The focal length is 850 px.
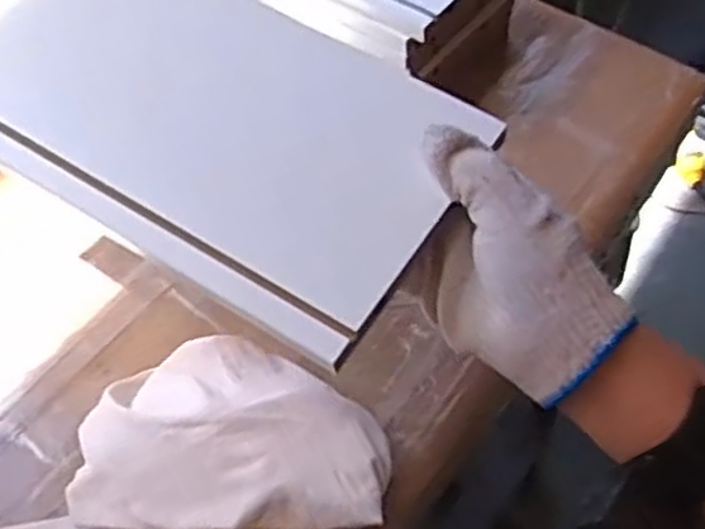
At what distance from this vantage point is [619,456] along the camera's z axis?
0.383 m

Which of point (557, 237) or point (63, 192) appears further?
point (63, 192)

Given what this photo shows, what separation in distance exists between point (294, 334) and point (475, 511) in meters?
1.044

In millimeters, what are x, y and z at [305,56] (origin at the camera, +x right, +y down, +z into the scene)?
(-26, -120, 507)

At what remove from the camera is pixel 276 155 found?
54.9 cm

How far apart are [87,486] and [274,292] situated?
0.188m

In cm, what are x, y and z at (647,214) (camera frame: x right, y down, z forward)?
(62.3, -10.6, 174.9)

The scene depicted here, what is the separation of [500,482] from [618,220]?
76.2 cm

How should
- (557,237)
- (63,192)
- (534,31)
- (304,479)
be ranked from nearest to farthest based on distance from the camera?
(557,237) → (63,192) → (304,479) → (534,31)

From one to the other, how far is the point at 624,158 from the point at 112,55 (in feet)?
1.206

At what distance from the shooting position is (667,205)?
1749 mm

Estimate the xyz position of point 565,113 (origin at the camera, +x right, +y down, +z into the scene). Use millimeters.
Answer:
(168, -119, 664)

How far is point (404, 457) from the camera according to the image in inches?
19.63

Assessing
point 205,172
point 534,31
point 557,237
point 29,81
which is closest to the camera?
point 557,237

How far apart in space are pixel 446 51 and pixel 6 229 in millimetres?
345

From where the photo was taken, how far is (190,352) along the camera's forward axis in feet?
1.755

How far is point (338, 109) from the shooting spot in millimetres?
526

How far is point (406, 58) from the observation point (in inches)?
24.33

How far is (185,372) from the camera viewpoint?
0.513 meters

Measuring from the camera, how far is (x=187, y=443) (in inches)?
18.10

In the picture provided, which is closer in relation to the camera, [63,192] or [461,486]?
[63,192]

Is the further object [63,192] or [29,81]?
[29,81]

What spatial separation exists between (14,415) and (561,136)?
43.0 centimetres
